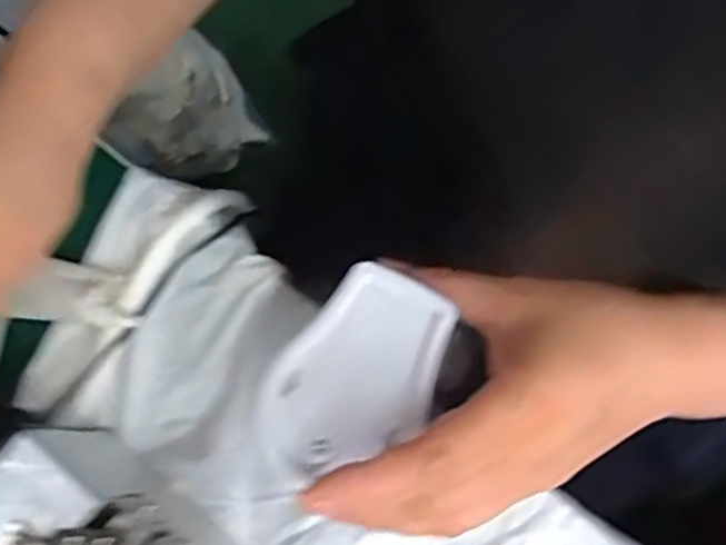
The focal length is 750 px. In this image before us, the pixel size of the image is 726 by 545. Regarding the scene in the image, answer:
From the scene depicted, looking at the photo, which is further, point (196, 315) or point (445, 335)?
point (196, 315)

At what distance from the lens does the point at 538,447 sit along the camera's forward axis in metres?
0.273

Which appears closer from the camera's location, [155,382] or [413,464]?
[413,464]

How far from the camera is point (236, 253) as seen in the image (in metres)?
0.361

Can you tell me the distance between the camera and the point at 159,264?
35.4 centimetres

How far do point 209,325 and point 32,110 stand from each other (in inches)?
4.63

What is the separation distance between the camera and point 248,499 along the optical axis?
0.333 metres

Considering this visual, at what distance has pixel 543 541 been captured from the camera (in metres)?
0.323

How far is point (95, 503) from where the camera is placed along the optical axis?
0.868 feet

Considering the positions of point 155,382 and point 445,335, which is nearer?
point 445,335

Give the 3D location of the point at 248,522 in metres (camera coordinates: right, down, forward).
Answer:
(-0.051, 0.110, 0.333)

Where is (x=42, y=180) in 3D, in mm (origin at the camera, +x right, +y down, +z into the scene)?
(-129, -37, 305)

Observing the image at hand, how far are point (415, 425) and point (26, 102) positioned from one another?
198mm

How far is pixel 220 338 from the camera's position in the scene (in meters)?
0.347

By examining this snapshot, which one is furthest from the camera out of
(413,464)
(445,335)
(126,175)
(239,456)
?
(126,175)

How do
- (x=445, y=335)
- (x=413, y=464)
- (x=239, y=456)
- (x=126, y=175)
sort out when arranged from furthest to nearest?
(x=126, y=175) > (x=239, y=456) > (x=445, y=335) > (x=413, y=464)

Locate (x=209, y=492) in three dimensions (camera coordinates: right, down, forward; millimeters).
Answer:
(-67, 96, 332)

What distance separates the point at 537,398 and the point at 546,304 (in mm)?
40

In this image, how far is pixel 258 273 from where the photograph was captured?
1.167 feet

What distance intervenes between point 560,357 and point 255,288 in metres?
0.146

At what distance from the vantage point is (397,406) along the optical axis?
292 millimetres

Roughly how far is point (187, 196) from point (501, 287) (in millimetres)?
162

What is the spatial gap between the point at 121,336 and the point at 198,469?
7.0 centimetres
